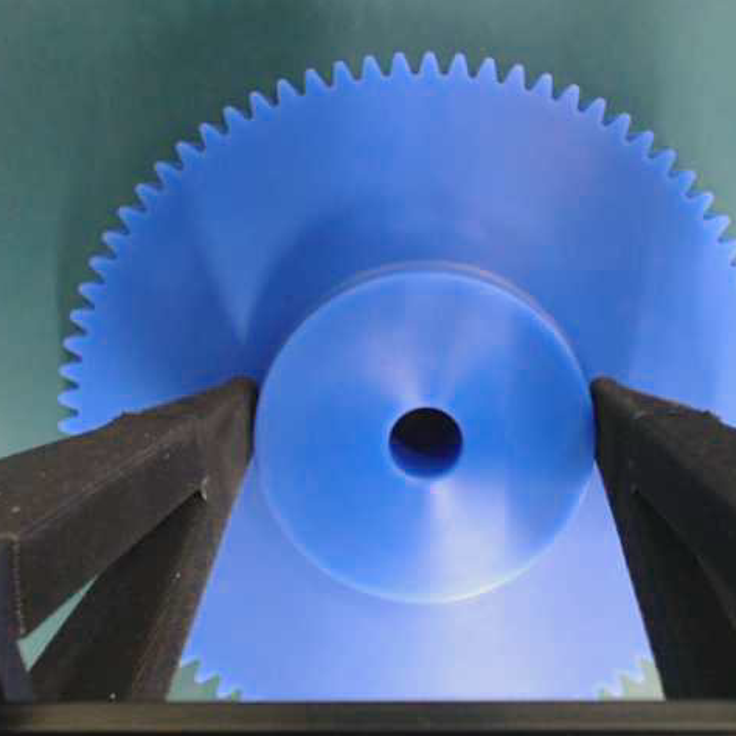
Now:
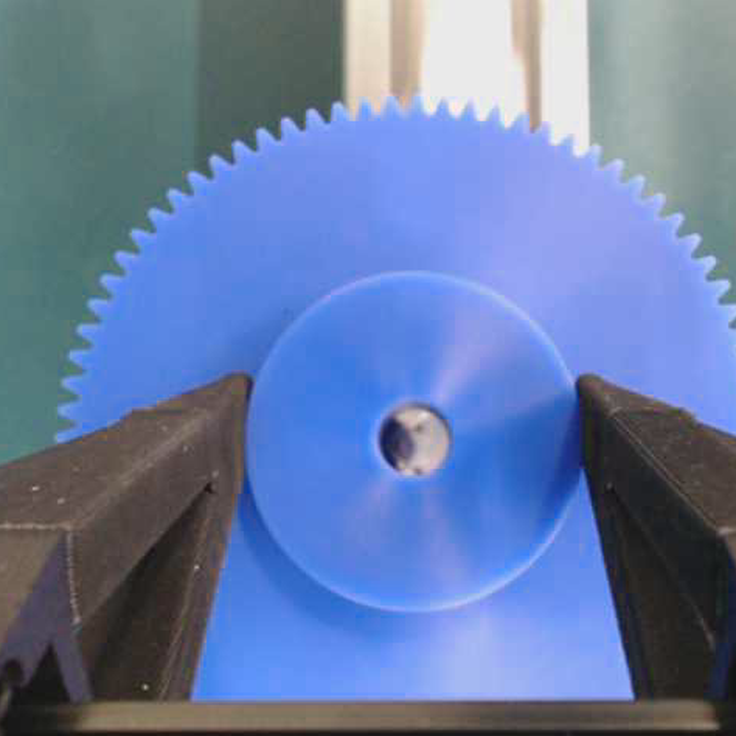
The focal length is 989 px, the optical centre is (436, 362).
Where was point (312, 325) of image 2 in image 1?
moved
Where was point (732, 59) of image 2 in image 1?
out of view
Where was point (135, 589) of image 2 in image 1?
on the gripper
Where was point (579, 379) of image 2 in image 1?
moved
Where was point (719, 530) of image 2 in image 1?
on the gripper
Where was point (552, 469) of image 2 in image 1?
moved
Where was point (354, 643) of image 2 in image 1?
out of view
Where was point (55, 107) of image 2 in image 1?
out of view
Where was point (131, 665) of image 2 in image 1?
on the gripper
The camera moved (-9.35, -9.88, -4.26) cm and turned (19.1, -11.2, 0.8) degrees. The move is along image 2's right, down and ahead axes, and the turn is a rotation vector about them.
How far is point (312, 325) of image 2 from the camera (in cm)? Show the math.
Match in image 1: it moved, so can't triangulate
Depth by eye ≈ 15.8 cm
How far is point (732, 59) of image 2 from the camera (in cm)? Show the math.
Match in image 1: out of view, so can't triangulate
Depth by eye ≈ 24.0 cm
